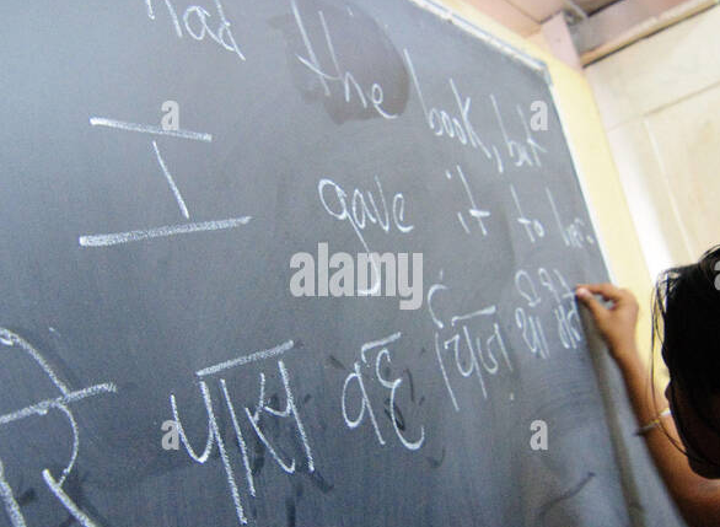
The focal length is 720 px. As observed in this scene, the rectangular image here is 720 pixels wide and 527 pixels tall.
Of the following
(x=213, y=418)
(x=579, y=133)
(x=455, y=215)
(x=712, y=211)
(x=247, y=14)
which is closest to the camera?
(x=213, y=418)

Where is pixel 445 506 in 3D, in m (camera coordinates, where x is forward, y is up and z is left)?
(0.80, -0.28, -0.10)

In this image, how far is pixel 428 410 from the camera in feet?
2.77

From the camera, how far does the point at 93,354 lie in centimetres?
52

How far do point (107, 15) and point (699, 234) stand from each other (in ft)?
6.82

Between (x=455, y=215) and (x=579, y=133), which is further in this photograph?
(x=579, y=133)

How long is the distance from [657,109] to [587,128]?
1.34 feet

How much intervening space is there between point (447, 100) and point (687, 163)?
1.44 m

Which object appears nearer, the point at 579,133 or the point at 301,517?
the point at 301,517

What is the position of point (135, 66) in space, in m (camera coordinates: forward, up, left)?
(0.67, 0.17, 0.20)

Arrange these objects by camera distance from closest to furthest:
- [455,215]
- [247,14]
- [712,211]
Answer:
[247,14] → [455,215] → [712,211]

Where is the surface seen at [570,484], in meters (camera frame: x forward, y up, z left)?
(1.09, -0.35, -0.33)

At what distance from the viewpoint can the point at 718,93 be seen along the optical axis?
2.28 meters

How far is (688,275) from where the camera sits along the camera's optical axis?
95cm

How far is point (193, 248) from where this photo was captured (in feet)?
2.10

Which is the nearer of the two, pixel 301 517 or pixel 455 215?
pixel 301 517

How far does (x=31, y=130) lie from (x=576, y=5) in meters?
2.21

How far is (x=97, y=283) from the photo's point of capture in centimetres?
55

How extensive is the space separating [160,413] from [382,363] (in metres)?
0.31

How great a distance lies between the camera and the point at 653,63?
2389 millimetres

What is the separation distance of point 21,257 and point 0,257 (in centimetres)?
2

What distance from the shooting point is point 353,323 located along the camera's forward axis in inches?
30.9

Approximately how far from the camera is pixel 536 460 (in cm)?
103
